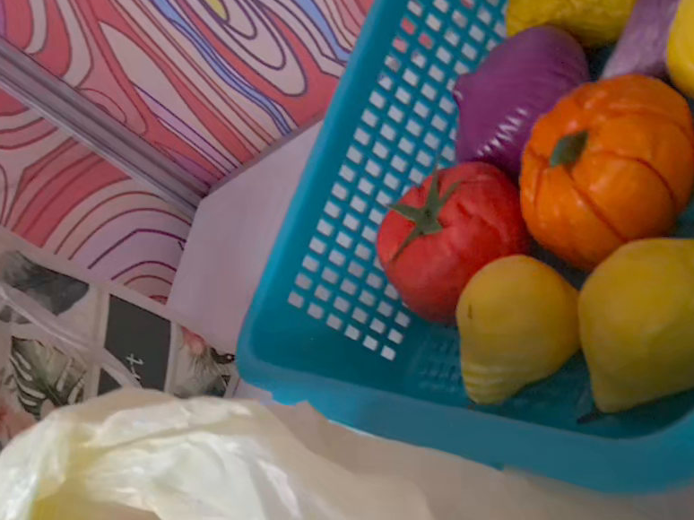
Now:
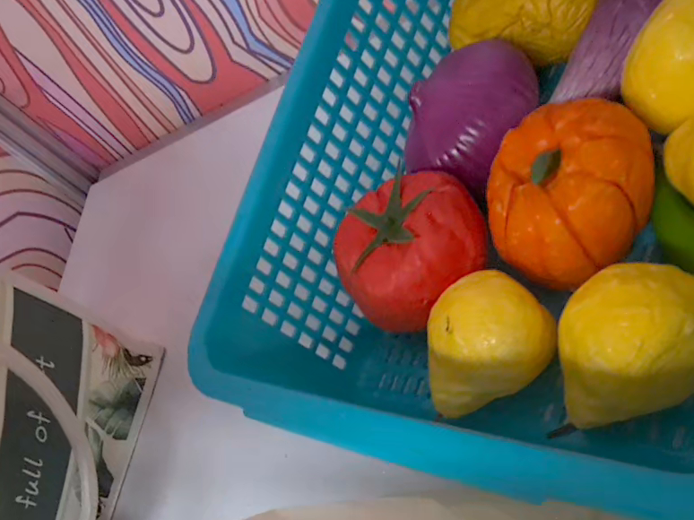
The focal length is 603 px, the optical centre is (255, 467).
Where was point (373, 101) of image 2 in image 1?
[424, 99]
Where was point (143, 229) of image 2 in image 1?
[239, 237]
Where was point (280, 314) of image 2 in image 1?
[325, 307]
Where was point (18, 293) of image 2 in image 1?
[113, 299]
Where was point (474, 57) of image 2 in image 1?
[519, 45]
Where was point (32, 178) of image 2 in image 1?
[150, 198]
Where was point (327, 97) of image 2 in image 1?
[374, 99]
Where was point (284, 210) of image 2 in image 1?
[330, 209]
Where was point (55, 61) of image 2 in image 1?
[166, 90]
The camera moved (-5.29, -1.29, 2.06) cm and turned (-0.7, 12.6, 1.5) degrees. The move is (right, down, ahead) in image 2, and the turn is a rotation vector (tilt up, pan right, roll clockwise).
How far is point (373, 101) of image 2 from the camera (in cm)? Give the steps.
In image 1: (424, 99)
Lens distortion: small, but non-square pixels can throw off triangulation
Estimated depth ≈ 34.7 cm
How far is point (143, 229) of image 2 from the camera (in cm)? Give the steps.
In image 1: (239, 237)
Lens distortion: small, but non-square pixels can throw off triangulation
Estimated depth ≈ 63.2 cm
